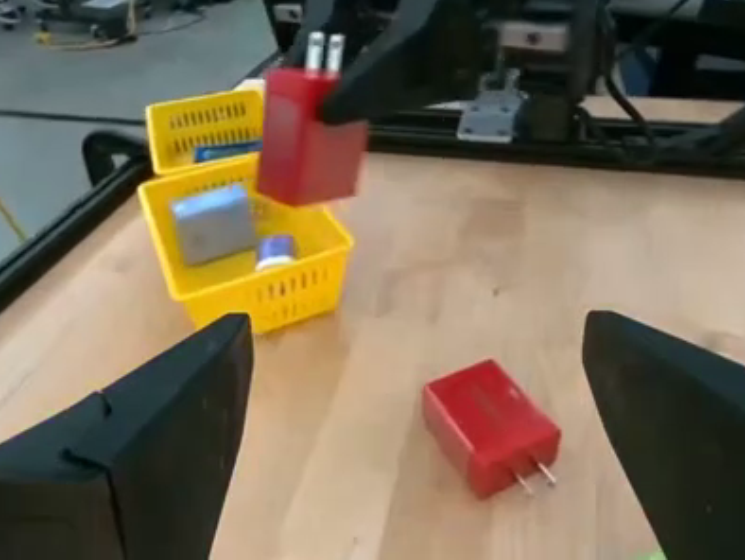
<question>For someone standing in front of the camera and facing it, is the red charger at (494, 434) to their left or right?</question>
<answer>left</answer>
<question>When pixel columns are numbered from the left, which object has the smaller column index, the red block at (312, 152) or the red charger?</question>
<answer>the red block</answer>
